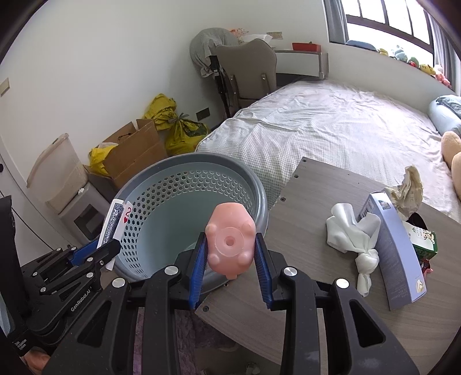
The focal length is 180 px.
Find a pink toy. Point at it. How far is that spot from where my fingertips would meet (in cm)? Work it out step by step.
Where the fingertips would meet: at (232, 241), depth ≈ 12.9 cm
Pink toy: at (231, 228), depth ≈ 10.5 cm
Forward = object depth − fingertip depth = 10.5 − 12.9 = -2.4 cm
Right of the fingertips ≈ -0.1 cm
Down from the fingertips ≈ -1.5 cm
Distance = √(forward² + right² + down²) = √((-2.4)² + (-0.1)² + (-1.5)²) = 2.8 cm
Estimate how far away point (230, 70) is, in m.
1.120
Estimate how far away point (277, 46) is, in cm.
122.0
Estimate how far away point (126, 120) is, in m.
1.030
